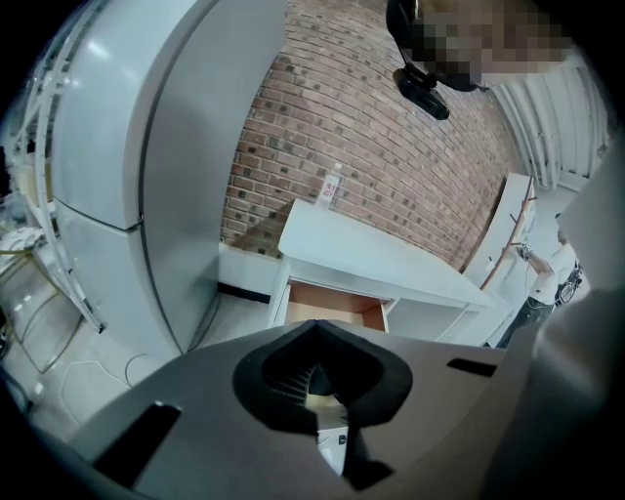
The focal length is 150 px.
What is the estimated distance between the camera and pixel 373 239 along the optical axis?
0.531 meters

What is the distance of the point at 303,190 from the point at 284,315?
2.018ft

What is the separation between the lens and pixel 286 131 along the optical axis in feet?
1.917

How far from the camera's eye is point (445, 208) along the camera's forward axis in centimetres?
84.7

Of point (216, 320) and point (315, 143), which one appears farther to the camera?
point (216, 320)

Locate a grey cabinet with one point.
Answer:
(127, 146)

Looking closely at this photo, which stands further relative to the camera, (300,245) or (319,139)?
(319,139)

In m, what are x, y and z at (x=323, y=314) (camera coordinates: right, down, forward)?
(0.029, 0.199, 0.414)

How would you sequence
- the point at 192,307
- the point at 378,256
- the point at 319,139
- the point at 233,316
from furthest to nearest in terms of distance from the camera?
the point at 233,316, the point at 319,139, the point at 192,307, the point at 378,256

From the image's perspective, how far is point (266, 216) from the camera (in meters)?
0.758

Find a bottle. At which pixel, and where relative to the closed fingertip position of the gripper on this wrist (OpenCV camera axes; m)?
(332,185), offset (0.074, -0.330, 0.507)

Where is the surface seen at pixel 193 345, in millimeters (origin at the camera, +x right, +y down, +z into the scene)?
(-595, 484, 531)

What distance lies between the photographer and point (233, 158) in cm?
60.7

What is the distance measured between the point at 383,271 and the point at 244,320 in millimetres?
859

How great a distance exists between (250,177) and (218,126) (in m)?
0.323

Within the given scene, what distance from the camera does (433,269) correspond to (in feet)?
1.732

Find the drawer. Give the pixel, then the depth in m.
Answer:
(332, 312), 0.430 m

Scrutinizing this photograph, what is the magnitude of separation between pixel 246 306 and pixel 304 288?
2.465 feet

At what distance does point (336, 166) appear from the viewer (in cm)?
60.1

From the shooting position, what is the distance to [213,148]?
375 mm
